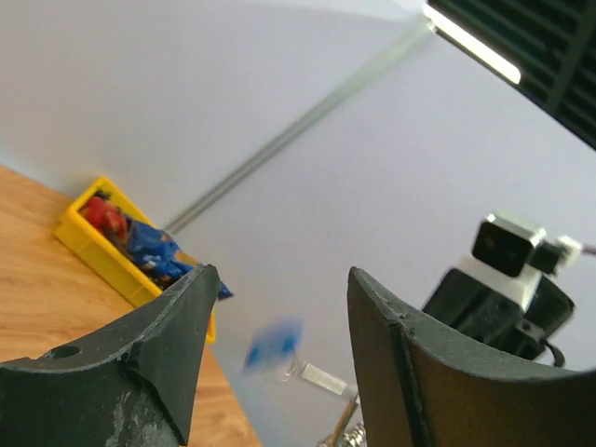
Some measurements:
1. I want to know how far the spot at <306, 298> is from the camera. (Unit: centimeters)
95.5 centimeters
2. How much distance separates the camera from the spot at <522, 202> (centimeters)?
88.9 centimeters
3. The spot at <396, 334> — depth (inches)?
3.5 inches
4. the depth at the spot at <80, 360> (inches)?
2.5 inches
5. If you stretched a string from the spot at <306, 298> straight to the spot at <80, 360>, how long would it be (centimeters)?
90.7 centimeters
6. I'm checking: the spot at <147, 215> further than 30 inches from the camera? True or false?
true
